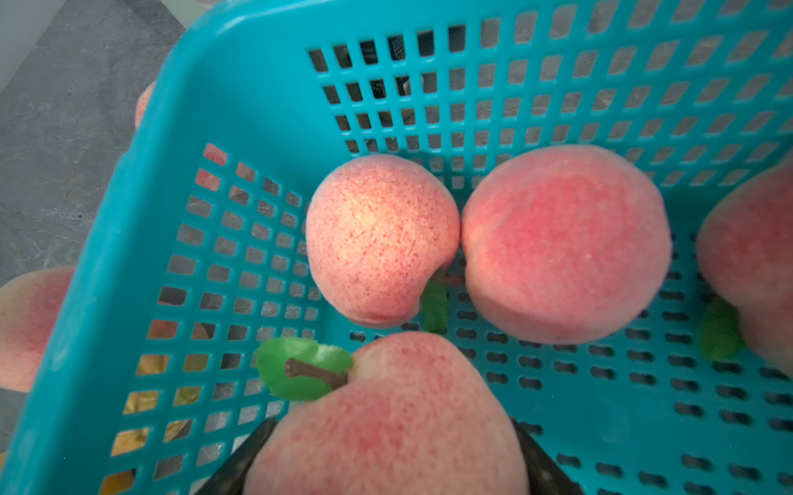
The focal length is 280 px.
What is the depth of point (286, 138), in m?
0.133
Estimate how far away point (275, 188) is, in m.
0.139
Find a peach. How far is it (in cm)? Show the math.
Location: (384, 217)
Endpoints: (331, 305), (422, 167)
Size in pixels = √((422 - 331)² + (305 - 167)²) = 165 px
Physical size ≈ 6.5 cm
Distance = focal length × physical size / size in pixels = 280 × 6.5 / 165 = 11.0 cm
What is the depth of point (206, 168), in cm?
10.6
